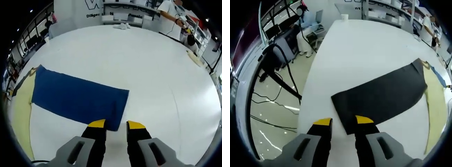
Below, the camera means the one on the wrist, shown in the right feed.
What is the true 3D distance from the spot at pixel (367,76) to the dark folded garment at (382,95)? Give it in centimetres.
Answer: Best guess: 6.6 cm.
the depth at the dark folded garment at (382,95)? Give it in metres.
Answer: 0.153 m or so.
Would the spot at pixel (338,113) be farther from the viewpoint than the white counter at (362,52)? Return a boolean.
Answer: false
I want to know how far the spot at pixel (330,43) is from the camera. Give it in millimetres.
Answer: 291 mm or so.
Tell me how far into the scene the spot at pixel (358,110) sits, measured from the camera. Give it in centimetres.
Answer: It's 14.2 cm away.
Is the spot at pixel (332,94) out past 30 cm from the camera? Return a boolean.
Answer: false
